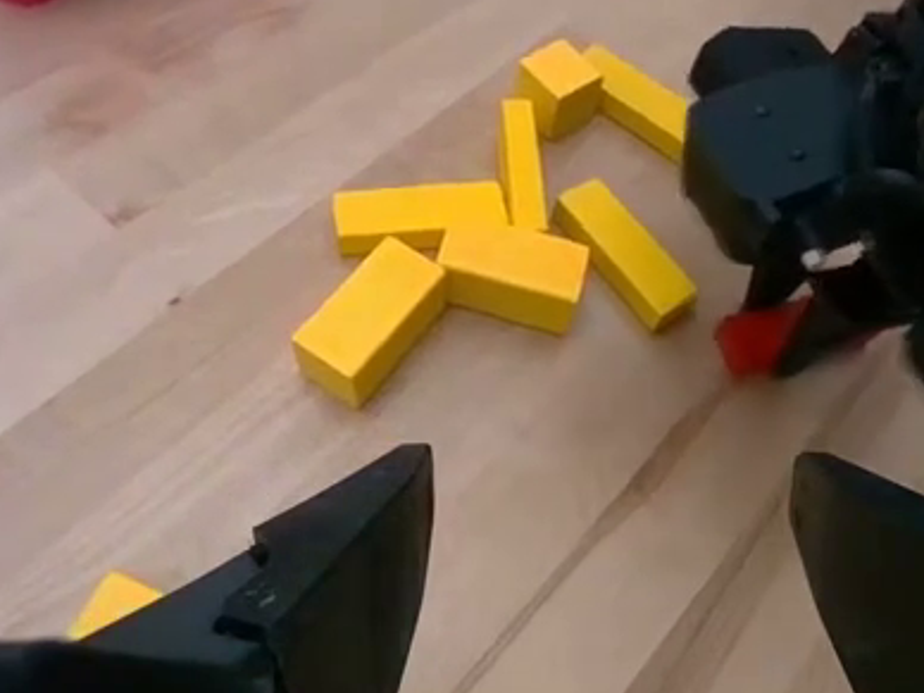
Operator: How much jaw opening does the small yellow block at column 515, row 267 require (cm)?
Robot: 3.7 cm
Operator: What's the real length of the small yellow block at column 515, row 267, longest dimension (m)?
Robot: 0.059 m
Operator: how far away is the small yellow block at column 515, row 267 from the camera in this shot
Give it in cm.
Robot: 31.6 cm
